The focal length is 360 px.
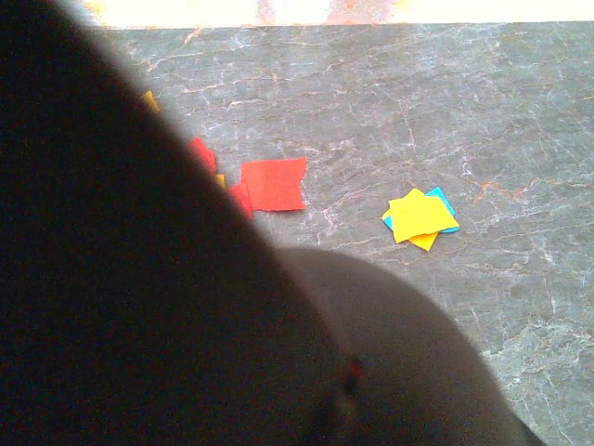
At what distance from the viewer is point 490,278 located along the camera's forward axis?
29.5 centimetres

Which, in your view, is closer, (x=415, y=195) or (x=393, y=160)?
(x=415, y=195)

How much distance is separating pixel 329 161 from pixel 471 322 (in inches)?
7.67

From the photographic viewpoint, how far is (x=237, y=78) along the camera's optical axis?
443 mm

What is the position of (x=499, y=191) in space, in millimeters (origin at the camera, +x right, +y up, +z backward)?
(186, 26, -336)

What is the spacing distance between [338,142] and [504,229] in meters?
0.178

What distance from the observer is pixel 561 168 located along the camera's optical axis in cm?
34.4

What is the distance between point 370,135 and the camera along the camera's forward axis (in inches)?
15.04

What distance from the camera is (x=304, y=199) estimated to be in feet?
1.138

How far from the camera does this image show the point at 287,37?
477 millimetres

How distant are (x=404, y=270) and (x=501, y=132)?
0.629 ft

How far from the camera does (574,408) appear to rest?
0.246 m

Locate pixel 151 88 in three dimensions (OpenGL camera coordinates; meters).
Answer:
(-0.184, 0.162, -0.445)

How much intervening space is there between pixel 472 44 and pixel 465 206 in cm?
24.3

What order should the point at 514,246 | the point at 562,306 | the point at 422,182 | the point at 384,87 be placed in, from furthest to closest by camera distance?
the point at 384,87 > the point at 422,182 > the point at 514,246 > the point at 562,306

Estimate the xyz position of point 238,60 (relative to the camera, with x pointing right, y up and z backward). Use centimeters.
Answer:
(-7.9, 20.3, -46.1)

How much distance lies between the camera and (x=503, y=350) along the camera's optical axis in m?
0.267

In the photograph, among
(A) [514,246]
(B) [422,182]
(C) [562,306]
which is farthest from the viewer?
(B) [422,182]

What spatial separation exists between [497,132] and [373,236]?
0.181m

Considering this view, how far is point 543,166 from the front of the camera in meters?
0.347

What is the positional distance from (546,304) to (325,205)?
19.6 centimetres

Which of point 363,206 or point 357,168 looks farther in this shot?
point 357,168

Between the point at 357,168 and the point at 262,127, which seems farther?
the point at 262,127
